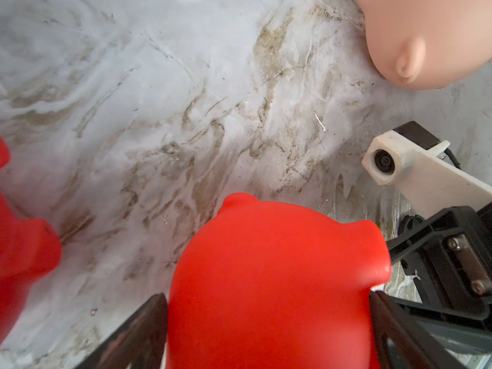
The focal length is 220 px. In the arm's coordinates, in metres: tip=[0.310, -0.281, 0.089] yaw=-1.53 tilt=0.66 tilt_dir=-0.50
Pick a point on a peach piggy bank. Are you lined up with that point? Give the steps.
Peach piggy bank: pixel (450, 29)
Spot straight below the gripper: (271, 304)
Gap right in the image: about 0.126 m
Gap up in the image: about 0.146 m
Image right, in the arm's axes = (cos(yaw), sin(yaw)) = (cos(-1.53), sin(-1.53)) = (0.041, -0.999)
Image up, in the arm's axes = (-sin(yaw), cos(yaw)) = (0.999, 0.041)
Move = gap right * image right + gap up * image up = 0.126 * (0.041, -0.999) + 0.146 * (0.999, 0.041) = (0.151, -0.120) m
Goal = tip + move = (0.310, -0.281) + (0.151, -0.120) = (0.461, -0.401) m
Length of the move = sqrt(0.151^2 + (-0.120)^2) = 0.193 m
Lined up (within 0.02 m)? 0.193 >= 0.02, so no
